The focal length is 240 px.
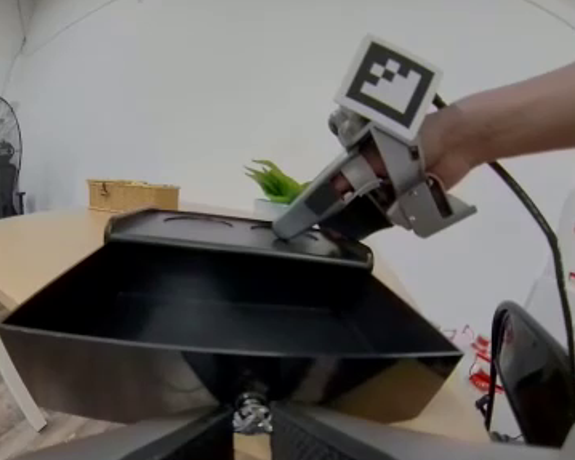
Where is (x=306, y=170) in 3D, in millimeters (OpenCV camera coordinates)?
(83, -250, 1049)

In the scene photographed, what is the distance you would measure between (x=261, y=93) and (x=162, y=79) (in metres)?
0.565

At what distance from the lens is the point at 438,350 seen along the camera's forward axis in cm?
14.0

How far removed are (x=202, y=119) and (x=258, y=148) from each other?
32.3cm

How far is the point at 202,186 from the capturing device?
3.769 ft

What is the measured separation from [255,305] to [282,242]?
64 millimetres

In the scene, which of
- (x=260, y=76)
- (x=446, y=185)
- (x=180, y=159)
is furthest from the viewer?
(x=180, y=159)

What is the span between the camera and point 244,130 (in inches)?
42.40

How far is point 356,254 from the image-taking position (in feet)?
0.771

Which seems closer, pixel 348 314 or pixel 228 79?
pixel 348 314

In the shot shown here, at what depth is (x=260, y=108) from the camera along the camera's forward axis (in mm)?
1053

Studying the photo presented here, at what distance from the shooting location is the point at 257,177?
38.4 centimetres

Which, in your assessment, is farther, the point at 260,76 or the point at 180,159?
the point at 180,159

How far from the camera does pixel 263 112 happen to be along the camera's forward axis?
1.052 m

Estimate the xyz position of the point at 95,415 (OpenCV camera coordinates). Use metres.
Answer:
(-0.108, 0.102, 0.082)

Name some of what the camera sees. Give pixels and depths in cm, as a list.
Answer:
- drawer (223, 321): 18.3 cm
- small metal knob (247, 411): 8.9 cm

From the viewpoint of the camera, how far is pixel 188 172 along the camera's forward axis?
1.153 meters

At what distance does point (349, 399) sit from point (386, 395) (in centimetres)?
2.6
